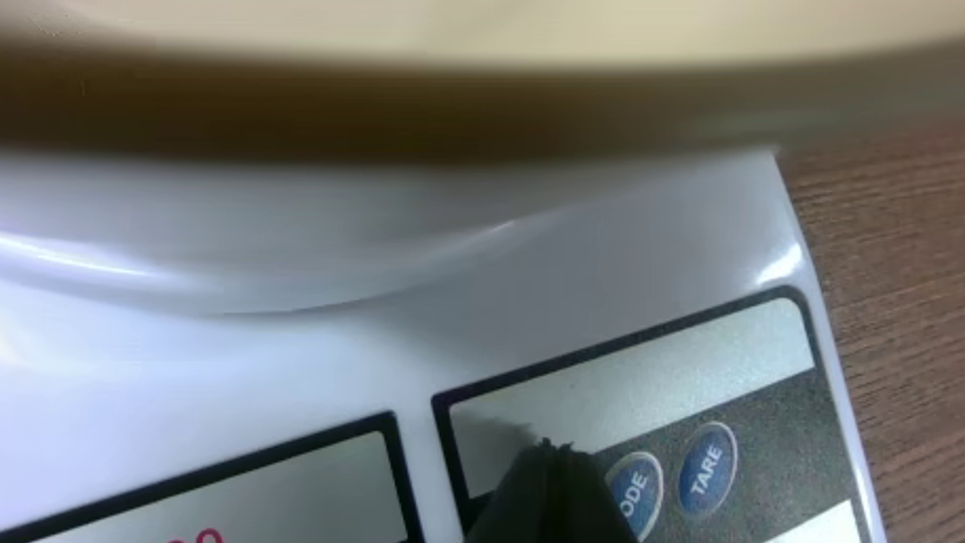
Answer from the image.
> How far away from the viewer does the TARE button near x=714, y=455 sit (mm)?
approx. 109 mm
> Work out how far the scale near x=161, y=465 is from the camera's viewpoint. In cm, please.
approx. 7.9 cm
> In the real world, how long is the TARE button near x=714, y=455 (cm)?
approx. 1.5 cm
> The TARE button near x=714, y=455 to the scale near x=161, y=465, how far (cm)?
approx. 7.8 cm
